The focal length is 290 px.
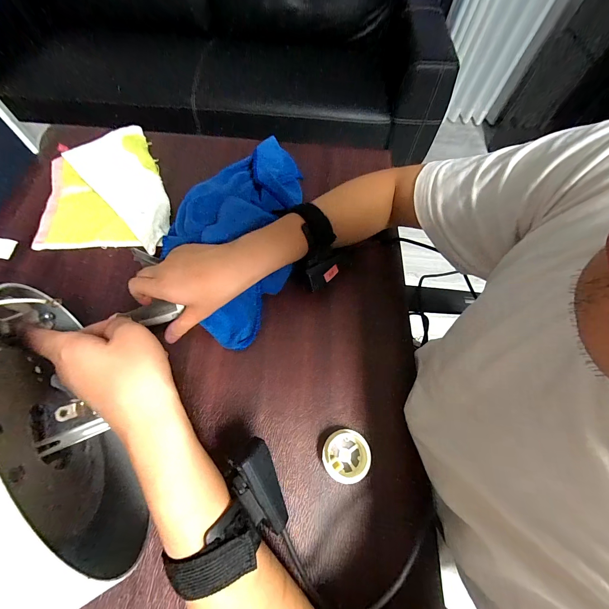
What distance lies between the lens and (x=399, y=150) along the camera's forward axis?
4.651 ft

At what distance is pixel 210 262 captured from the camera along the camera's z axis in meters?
0.295

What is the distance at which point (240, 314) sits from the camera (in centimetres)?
34.9

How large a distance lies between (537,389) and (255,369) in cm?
25.7

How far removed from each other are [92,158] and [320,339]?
0.455 metres

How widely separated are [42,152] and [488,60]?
2.662 metres

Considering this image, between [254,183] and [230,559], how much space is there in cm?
41.9

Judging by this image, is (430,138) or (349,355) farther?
(430,138)

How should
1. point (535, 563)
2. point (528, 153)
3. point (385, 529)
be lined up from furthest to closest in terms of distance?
point (385, 529) → point (528, 153) → point (535, 563)

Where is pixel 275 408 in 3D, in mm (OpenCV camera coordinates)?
(-33, 117, 320)

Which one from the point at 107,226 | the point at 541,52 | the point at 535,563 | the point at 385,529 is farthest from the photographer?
the point at 541,52

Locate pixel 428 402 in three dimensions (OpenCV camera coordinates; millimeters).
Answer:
(121, 96, 279)

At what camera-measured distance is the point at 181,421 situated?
0.642 ft

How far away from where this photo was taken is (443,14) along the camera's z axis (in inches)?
69.67

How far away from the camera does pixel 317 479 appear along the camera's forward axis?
29.5cm

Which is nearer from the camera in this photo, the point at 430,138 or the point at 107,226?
the point at 107,226

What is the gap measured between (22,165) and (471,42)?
8.215 ft

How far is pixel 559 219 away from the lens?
21.0 centimetres

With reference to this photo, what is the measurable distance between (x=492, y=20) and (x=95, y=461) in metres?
2.819

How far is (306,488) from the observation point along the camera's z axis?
29.1 cm

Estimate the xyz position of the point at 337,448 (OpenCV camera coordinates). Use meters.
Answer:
(0.035, 0.152, 0.304)

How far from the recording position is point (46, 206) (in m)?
0.426
